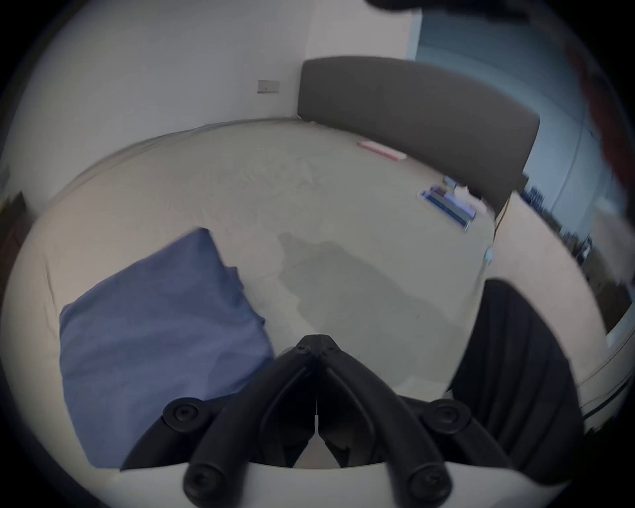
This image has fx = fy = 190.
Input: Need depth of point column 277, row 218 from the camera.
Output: approximately 27.7 cm
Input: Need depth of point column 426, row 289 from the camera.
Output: approximately 22.6 cm
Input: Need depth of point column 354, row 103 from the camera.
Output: approximately 83.4 cm
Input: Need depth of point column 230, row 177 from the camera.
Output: approximately 35.8 cm
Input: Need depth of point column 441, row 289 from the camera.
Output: approximately 22.9 cm
